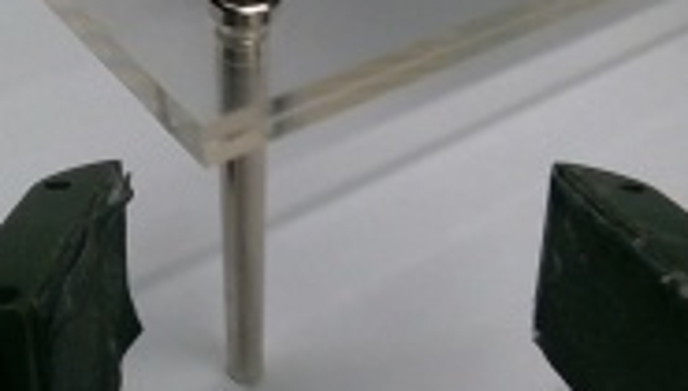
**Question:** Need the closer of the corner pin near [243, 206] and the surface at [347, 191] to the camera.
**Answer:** the corner pin near [243, 206]

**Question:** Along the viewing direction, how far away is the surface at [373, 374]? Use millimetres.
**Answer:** 140 mm

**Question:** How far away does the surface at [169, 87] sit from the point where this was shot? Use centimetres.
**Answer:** 8.1 cm

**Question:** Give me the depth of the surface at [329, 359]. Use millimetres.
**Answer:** 139 mm

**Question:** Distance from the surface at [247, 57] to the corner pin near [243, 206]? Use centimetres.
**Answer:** 2.7 cm

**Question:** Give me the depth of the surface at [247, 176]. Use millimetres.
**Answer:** 102 mm

